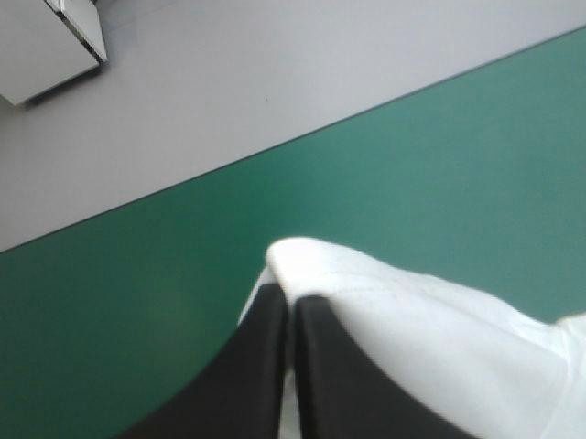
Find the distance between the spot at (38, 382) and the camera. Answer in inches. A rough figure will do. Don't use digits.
twelve inches
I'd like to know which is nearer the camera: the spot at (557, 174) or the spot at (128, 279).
the spot at (557, 174)
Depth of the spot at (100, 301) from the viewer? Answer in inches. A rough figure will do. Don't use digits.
thirteen inches
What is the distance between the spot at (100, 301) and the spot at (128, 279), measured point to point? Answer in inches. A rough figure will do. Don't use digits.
one inch
